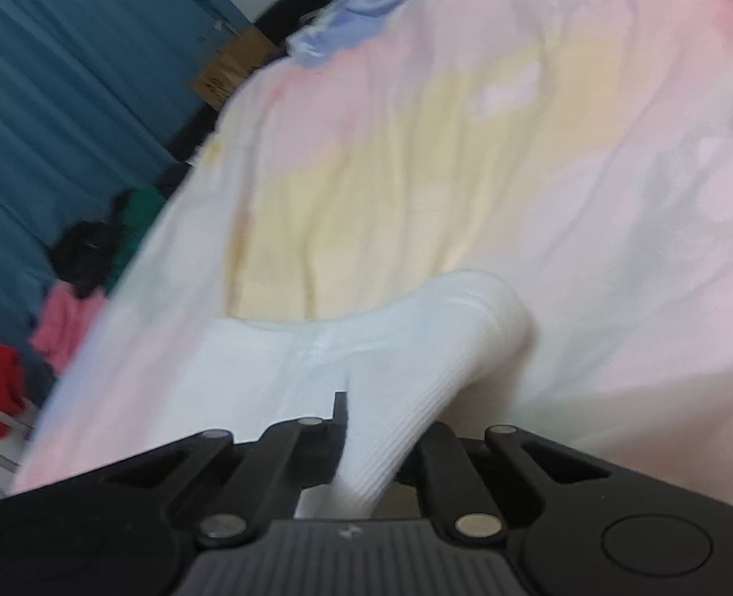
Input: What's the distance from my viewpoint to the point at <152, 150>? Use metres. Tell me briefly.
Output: Around 1.36 m.
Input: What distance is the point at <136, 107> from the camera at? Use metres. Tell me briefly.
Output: Maybe 1.29 m.
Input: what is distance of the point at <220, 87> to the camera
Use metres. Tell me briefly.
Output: About 1.23 m.
